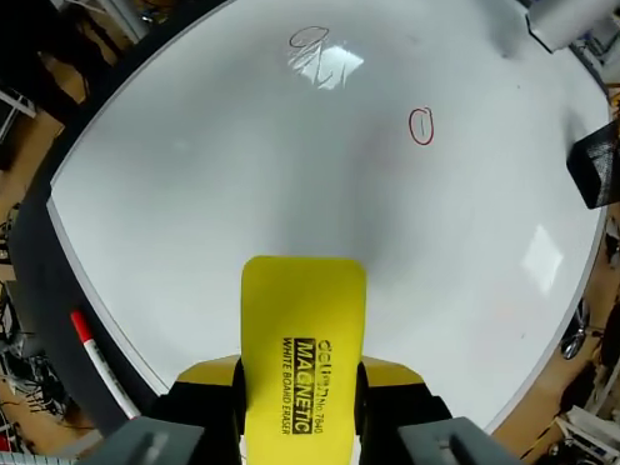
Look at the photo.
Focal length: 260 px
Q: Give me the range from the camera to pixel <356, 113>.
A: 211 millimetres
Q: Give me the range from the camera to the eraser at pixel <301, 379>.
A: 83 millimetres
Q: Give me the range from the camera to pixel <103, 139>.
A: 226 millimetres
